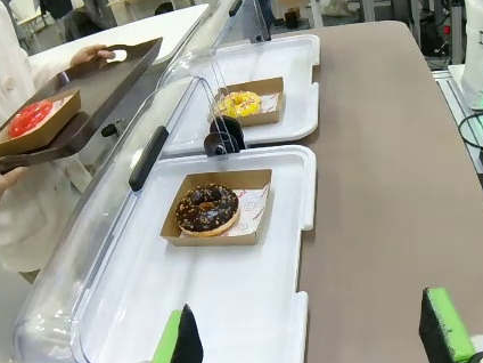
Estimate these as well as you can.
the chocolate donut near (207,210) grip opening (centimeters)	9.2
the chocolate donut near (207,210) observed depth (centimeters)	57.3
